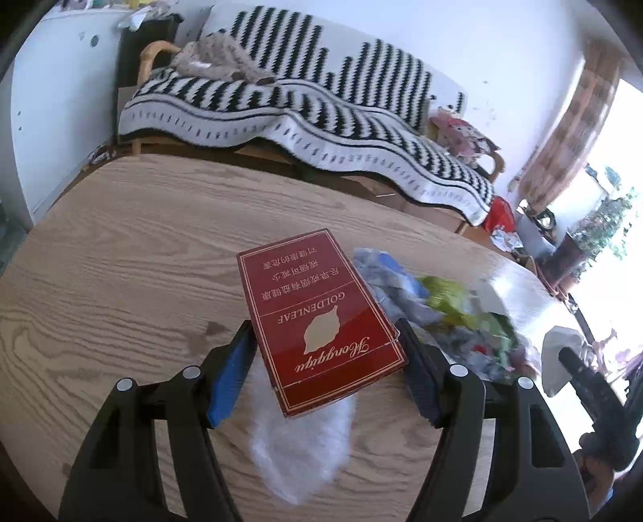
* **the point at <251, 282> camera depth:** 118 millimeters.
* **distance from the point at <441, 338> to the flat red cardboard cigarette packet at <317, 317>:** 225 millimeters.
* **the light oak-grain wooden table at <120, 281> range from camera:** 179 millimeters.
